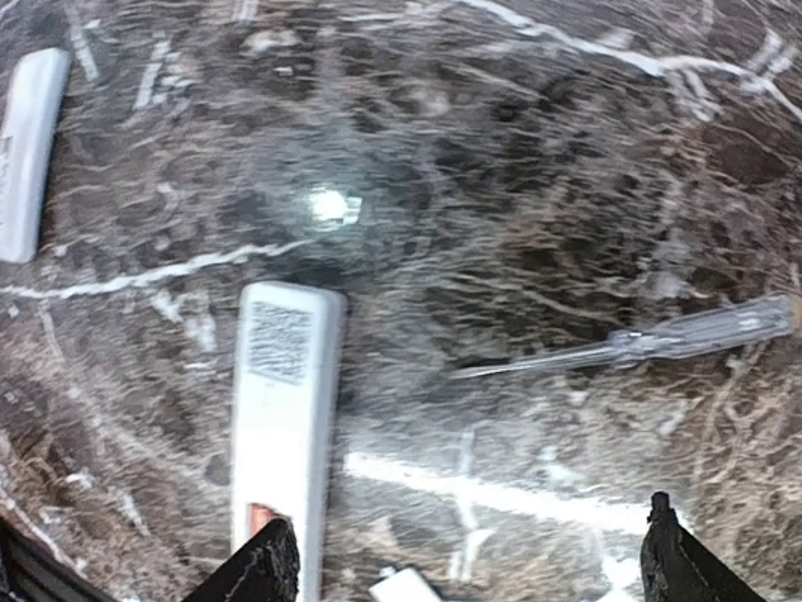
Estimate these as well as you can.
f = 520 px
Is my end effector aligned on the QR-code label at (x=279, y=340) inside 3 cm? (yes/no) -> No.
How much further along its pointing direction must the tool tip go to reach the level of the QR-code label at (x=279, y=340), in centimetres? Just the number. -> 9
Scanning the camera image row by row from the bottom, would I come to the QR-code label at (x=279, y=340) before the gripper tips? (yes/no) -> No.
